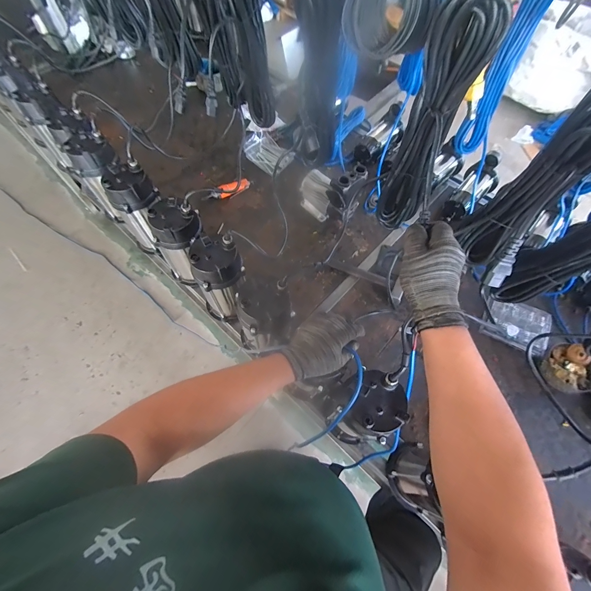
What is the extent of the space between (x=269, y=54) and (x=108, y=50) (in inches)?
30.81

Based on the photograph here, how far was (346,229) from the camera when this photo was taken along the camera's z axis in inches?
39.77

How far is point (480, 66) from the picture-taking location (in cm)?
32.3

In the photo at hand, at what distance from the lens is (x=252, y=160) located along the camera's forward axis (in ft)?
3.67

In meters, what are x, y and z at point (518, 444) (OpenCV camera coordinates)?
(0.225, 0.150, 0.281)

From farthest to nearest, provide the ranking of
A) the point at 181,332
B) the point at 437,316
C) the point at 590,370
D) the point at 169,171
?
the point at 181,332
the point at 169,171
the point at 590,370
the point at 437,316

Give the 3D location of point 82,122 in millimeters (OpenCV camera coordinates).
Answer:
(-643, -524, 839)

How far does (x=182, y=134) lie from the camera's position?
123.9 centimetres

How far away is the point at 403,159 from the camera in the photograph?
0.47 m

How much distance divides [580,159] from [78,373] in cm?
194.9

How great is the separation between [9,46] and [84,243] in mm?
1190

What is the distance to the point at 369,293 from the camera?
2.950ft

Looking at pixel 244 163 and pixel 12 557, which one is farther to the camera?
pixel 244 163

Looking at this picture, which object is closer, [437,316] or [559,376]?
[437,316]

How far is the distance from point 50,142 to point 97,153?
420 mm

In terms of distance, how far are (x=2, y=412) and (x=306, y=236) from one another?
1758mm

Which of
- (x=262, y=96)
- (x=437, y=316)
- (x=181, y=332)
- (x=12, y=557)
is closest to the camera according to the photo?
(x=12, y=557)

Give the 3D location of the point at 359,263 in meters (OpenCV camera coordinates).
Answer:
(0.221, -0.109, 0.951)

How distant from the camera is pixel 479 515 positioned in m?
0.27

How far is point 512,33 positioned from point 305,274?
69.6cm

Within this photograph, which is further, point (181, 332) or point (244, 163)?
point (181, 332)

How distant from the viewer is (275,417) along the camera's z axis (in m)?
1.44

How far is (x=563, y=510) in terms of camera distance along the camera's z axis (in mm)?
677
